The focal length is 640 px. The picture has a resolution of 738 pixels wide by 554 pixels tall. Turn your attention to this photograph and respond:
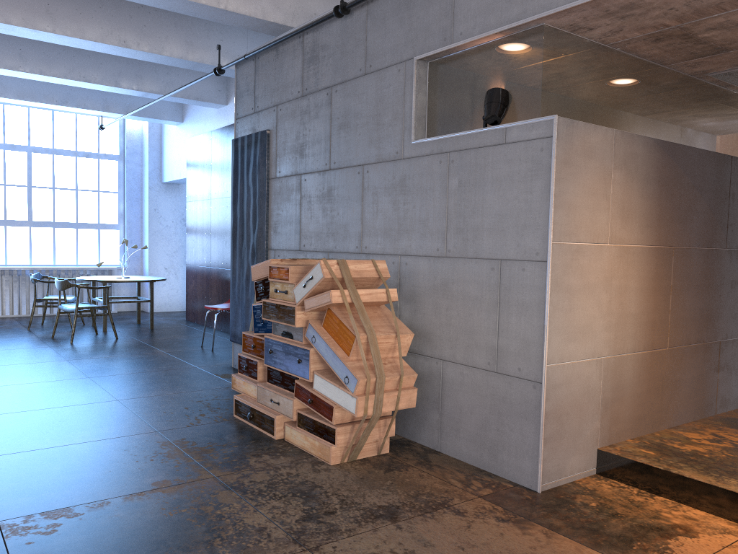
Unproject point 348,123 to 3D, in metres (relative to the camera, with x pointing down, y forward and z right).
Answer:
(-1.36, 5.18, -0.39)

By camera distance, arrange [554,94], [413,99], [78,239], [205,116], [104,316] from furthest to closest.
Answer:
[78,239] > [205,116] > [104,316] > [413,99] > [554,94]

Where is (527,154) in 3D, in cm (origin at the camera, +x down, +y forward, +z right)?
(-79, 370, 76)

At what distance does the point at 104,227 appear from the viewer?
1218 centimetres

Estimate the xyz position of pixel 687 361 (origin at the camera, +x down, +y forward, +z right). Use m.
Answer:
(0.51, 4.61, 2.11)

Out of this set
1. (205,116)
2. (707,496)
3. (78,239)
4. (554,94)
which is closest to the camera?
(707,496)

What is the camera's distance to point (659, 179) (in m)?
4.22

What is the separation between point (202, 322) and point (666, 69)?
27.1 ft

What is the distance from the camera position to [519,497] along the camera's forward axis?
11.8 feet

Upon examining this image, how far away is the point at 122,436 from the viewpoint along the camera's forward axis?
4.52 meters

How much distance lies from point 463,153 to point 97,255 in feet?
33.1

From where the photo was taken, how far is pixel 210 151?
10.2 meters

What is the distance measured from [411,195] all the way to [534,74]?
1.20 m

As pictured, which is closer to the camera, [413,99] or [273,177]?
[413,99]

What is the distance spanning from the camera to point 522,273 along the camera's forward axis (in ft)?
12.3

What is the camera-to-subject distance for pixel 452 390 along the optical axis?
14.0ft

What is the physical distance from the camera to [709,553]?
2987mm

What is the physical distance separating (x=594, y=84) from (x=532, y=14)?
68 centimetres

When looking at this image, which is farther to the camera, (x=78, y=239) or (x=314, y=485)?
(x=78, y=239)

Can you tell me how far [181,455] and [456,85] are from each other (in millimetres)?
3057

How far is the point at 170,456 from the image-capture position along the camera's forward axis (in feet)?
13.6

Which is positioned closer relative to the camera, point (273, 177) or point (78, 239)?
point (273, 177)

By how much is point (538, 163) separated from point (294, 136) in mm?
2952
